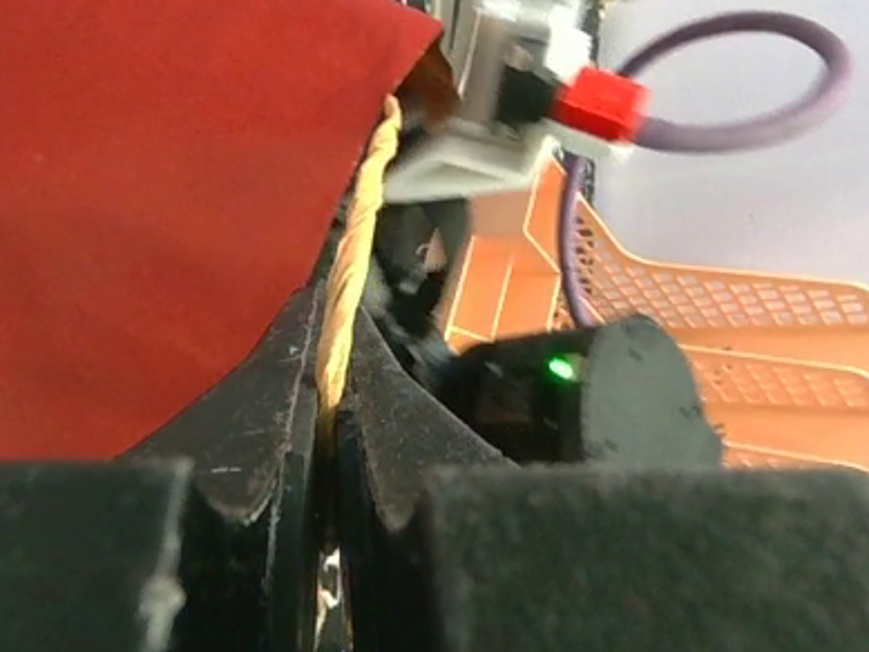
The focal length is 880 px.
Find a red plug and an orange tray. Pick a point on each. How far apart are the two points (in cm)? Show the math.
Red plug: pixel (602, 101), depth ~ 21.5 cm
Orange tray: pixel (758, 349), depth ~ 81.1 cm
Offset in the image plane ~ 36.5 cm
Depth offset = 81.1 - 21.5 = 59.6 cm
Total distance = sqrt(offset in the image plane**2 + depth offset**2) = sqrt(36.5**2 + 59.6**2) = 69.9 cm
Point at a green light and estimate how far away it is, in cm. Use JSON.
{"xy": [557, 367], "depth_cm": 23.3}
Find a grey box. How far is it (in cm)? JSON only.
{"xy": [501, 70], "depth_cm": 22.1}
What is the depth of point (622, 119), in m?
0.21
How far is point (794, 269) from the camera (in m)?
0.86
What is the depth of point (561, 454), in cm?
22.1
